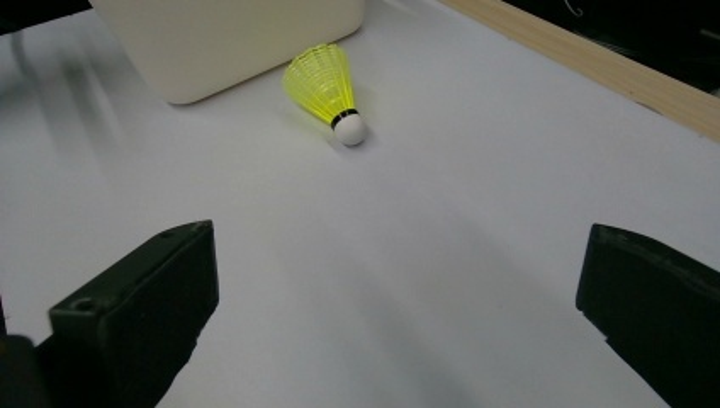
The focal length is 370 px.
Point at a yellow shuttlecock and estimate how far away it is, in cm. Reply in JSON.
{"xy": [316, 79], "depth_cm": 30.4}
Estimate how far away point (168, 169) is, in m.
0.31
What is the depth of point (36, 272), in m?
0.26
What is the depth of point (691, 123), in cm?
32.1
